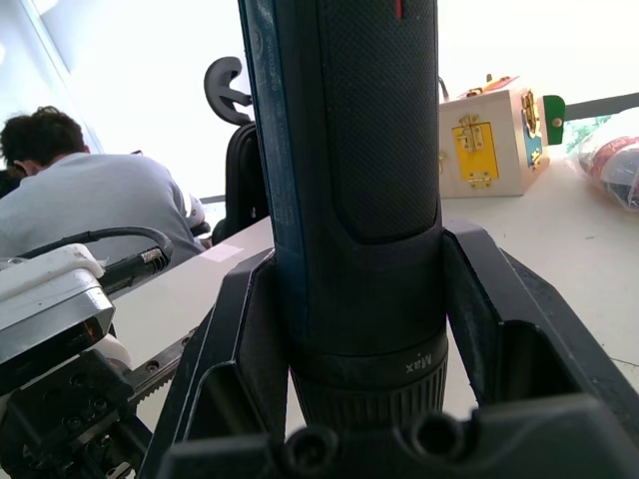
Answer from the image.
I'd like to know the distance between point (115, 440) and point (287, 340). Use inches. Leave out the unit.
4.2
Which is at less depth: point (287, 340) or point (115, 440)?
point (287, 340)
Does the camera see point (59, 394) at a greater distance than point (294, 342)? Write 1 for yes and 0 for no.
1
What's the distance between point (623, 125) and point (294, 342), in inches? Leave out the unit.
20.0
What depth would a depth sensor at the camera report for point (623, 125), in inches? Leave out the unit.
16.9
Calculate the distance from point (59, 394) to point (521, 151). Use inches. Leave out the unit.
21.1
